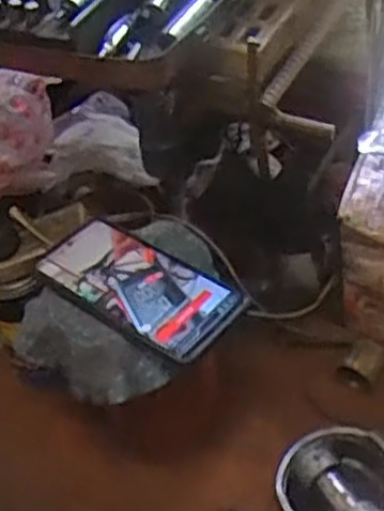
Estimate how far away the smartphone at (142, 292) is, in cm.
61.0
